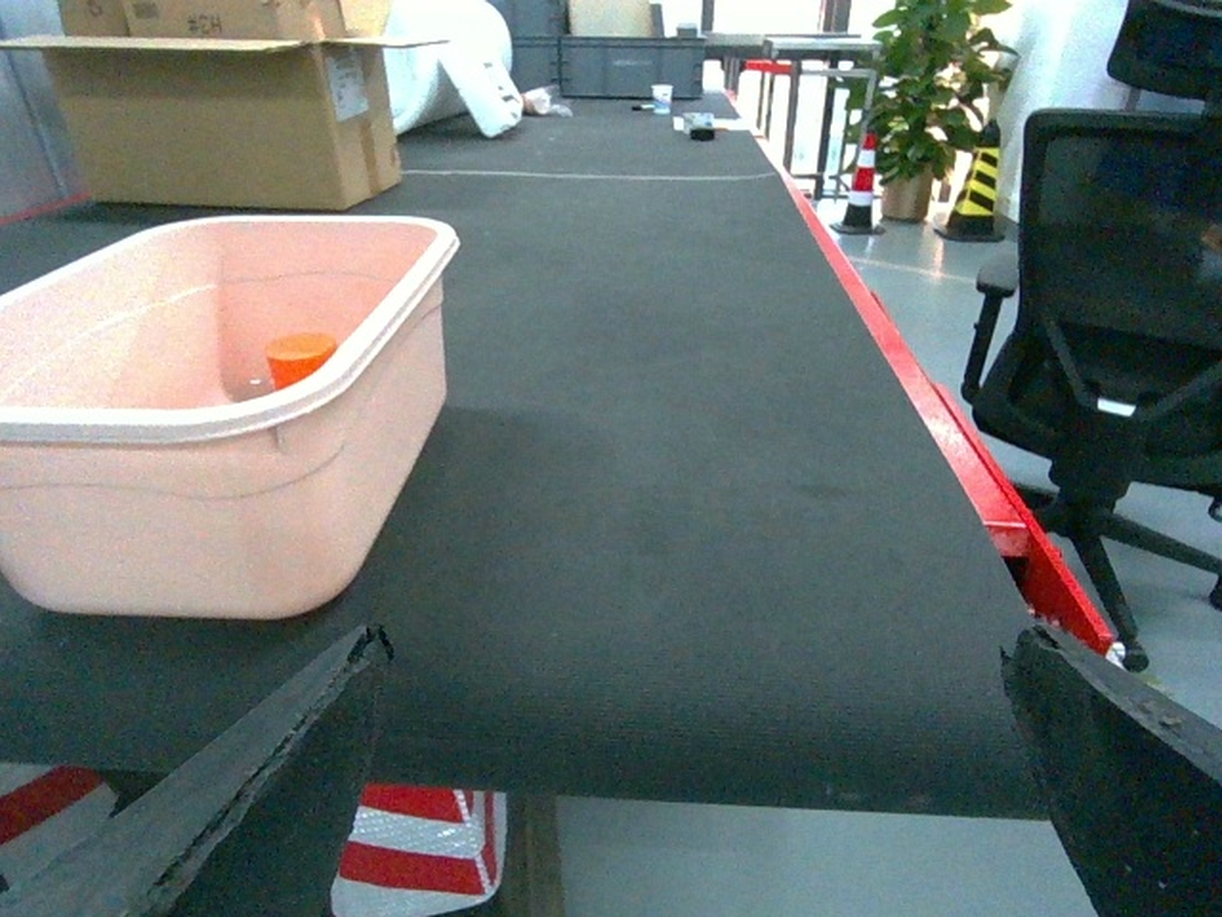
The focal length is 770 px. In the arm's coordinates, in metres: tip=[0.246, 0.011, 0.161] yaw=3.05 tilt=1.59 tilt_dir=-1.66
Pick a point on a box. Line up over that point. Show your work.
Box: pixel (210, 476)
Spot straight below the gripper: below the picture
Error right in the picture ≈ -0.196 m
Error up in the picture ≈ 0.222 m
Picture right, in the arm's axes = (cos(yaw), sin(yaw)) = (cos(3.05), sin(3.05)) = (-0.996, 0.091)
Picture up, in the arm's axes = (-sin(yaw), cos(yaw)) = (-0.091, -0.996)
Move = error right * picture right + error up * picture up = -0.196 * (-0.996, 0.091) + 0.222 * (-0.091, -0.996) = (0.175, -0.239) m
Goal = tip + move = (0.246, 0.011) + (0.175, -0.239) = (0.421, -0.228) m
Distance to move = sqrt(0.175^2 + (-0.239)^2) = 0.296 m
Lined up already (within 0.02 m)? 0.296 >= 0.02, so no
